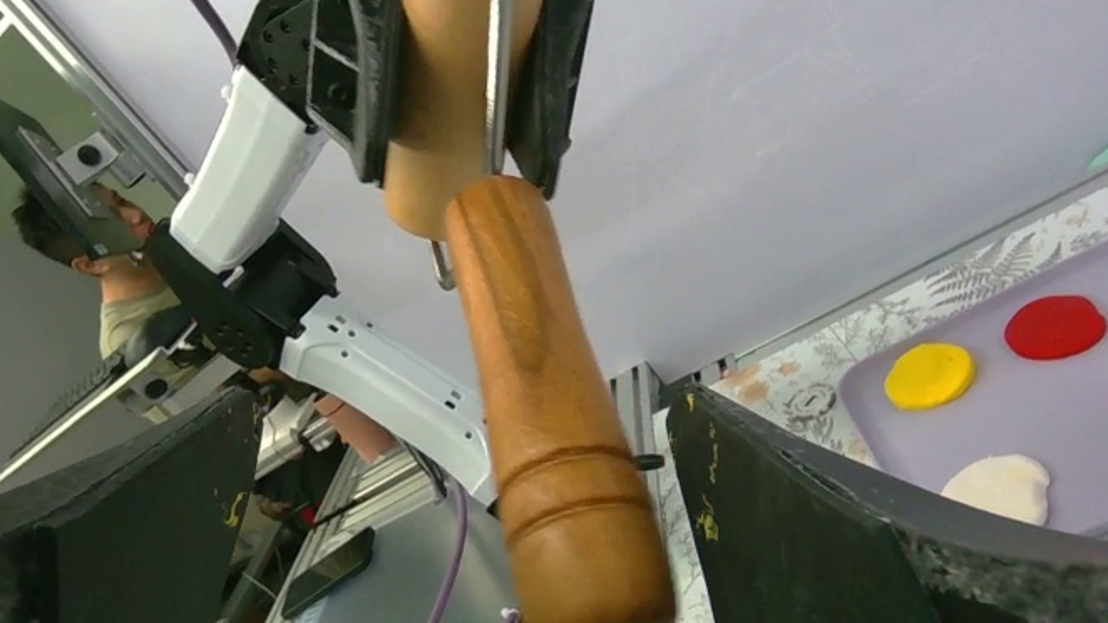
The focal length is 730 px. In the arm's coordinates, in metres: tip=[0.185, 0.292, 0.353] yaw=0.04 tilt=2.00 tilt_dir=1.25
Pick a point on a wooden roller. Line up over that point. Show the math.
Wooden roller: at (576, 504)
Where the gripper would land: below the image
Gap right in the image ≈ 0.012 m
Gap up in the image ≈ -0.029 m, ignoring height (the point only appears above the landing spot because of the viewpoint)
Image right, in the arm's axes = (cos(yaw), sin(yaw)) = (cos(0.04), sin(0.04)) = (0.999, 0.040)
Image up, in the arm's axes = (-sin(yaw), cos(yaw)) = (-0.040, 0.999)
Move = gap right × image right + gap up × image up = 0.012 × (0.999, 0.040) + (-0.029) × (-0.040, 0.999) = (0.013, -0.028) m
Target = tip + move = (0.185, 0.292) + (0.013, -0.028) = (0.198, 0.264) m
Distance to move = √(0.013² + (-0.028)²) = 0.031 m
Lined up before moving (within 0.02 m)? 0.031 ≥ 0.02, so no
